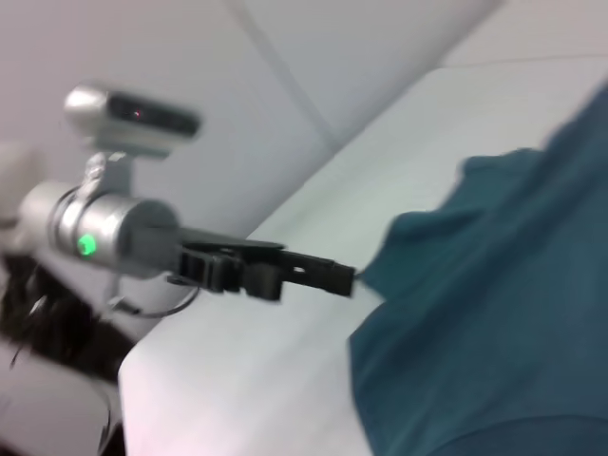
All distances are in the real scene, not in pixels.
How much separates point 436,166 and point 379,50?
0.943 ft

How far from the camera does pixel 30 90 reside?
0.704 m

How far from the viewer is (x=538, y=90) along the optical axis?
58.6 cm

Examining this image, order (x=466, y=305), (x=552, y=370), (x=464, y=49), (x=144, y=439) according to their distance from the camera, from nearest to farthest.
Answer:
(x=552, y=370) → (x=466, y=305) → (x=144, y=439) → (x=464, y=49)

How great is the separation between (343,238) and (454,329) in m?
0.236

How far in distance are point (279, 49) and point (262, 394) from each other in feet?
1.575

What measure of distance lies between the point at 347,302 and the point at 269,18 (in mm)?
434

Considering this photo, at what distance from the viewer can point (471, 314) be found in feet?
1.296

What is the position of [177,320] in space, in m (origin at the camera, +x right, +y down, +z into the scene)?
(-0.171, 0.117, 0.747)

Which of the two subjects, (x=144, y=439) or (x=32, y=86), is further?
(x=32, y=86)

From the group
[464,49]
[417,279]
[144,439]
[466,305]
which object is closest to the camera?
[466,305]

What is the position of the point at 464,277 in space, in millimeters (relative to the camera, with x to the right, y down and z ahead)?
(113, 35, 422)

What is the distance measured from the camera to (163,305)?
83.9 centimetres

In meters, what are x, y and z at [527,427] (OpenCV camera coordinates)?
(0.116, 0.105, 0.310)

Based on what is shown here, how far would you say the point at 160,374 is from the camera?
25.84 inches

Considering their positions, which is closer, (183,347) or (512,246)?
(512,246)

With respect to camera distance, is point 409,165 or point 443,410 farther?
point 409,165

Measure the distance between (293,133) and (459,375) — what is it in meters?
0.522

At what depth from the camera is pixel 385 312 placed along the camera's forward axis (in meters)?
0.457

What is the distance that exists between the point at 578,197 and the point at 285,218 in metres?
0.428

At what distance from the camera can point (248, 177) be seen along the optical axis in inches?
32.26

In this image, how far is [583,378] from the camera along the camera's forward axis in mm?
308

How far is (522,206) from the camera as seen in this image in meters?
0.442
